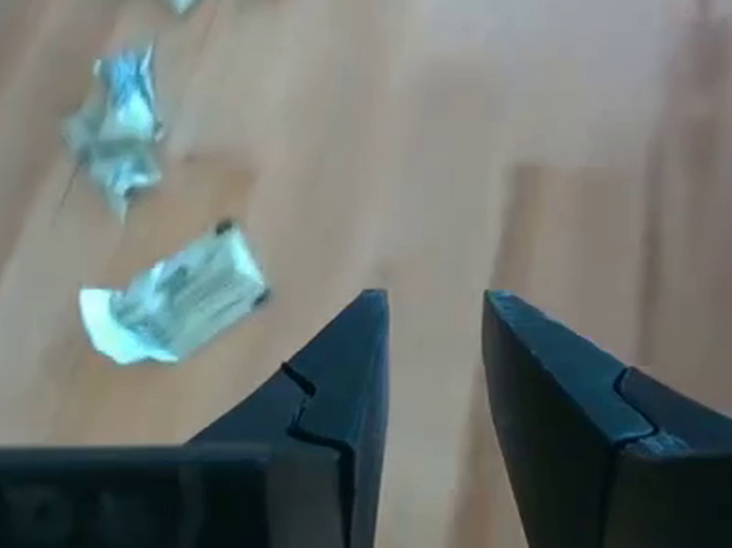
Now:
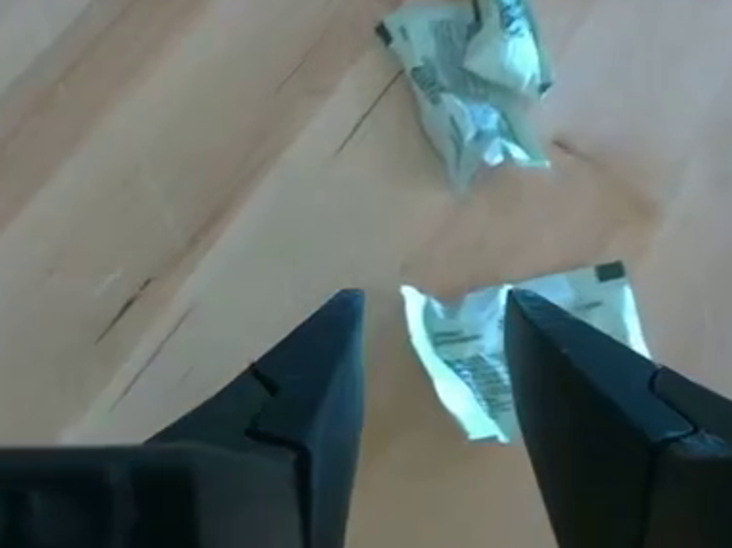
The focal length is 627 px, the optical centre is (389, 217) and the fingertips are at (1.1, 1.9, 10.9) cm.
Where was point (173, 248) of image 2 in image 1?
out of view
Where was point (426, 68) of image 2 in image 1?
[81, 150]
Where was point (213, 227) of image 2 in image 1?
out of view
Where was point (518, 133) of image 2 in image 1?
[145, 164]
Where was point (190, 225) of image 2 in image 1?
out of view
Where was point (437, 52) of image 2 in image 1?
[90, 136]
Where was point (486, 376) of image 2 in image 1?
[153, 325]
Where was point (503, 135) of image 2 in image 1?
[133, 170]
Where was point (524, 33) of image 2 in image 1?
[132, 102]
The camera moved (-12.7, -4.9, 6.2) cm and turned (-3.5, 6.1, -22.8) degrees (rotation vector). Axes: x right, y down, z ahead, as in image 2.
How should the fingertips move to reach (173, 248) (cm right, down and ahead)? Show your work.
In image 1: out of view, so can't triangulate
Depth ≈ 14.7 cm
Right of the camera = (x - centre x) · depth / focal length = (173 - 389) · 14.7 / 627 = -5.1 cm
Down from the camera = (y - centre y) · depth / focal length = (248 - 217) · 14.7 / 627 = 0.7 cm
From the fingertips = (right, down, depth) - fingertips = (-5.1, 0.7, 14.7) - (1.1, 1.9, 10.9) = (-6.2, -1.2, 3.8) cm
Would closing now pinch that exact spot? no
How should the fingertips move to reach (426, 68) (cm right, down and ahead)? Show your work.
In image 1: (81, 150)
Lens distortion: small
With the camera's turn undone = (81, 150) rotated by (3.5, -6.1, 22.8) degrees = (53, -30)
Shift in x = 53 - 426 = -373 px
Pixels from centre = 53 - 389 = -336 px
Depth = (focal length · move right - pixels from centre · move ahead) / shift = (627 · (-12.7) - (-336) · 6.2) / (-373) = (-7962.9 - (-2083.2)) / (-373) = -5879.7 / (-373) = 15.8 cm
Right of the camera = (x - centre x) · depth / focal length = (426 - 389) · 15.8 / 627 = 0.9 cm
Down from the camera = (y - centre y) · depth / focal length = (68 - 217) · 15.8 / 627 = -3.8 cm
From the fingertips = (right, down, depth) - fingertips = (0.9, -3.8, 15.8) - (1.1, 1.9, 10.9) = (-0.2, -5.7, 4.9) cm
Would closing now pinch that exact spot? no
